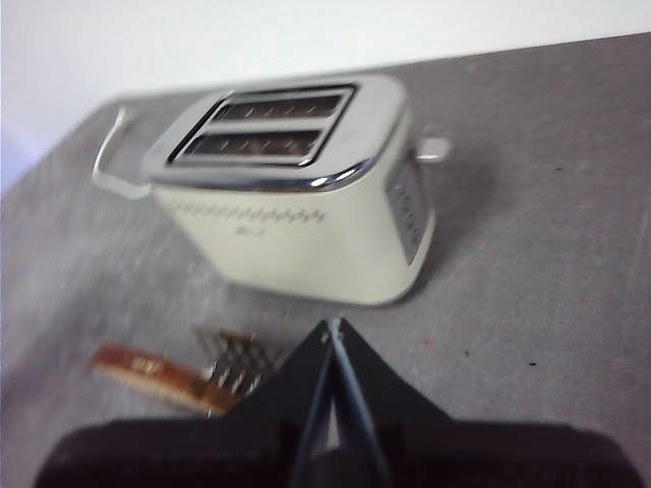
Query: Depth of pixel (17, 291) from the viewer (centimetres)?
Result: 68.4 centimetres
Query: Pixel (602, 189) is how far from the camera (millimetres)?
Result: 480 millimetres
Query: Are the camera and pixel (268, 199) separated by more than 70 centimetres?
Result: Nope
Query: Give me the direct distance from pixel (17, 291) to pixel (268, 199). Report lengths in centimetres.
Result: 53.3 centimetres
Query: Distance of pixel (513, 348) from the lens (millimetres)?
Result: 397 millimetres
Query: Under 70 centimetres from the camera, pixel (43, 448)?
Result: Yep
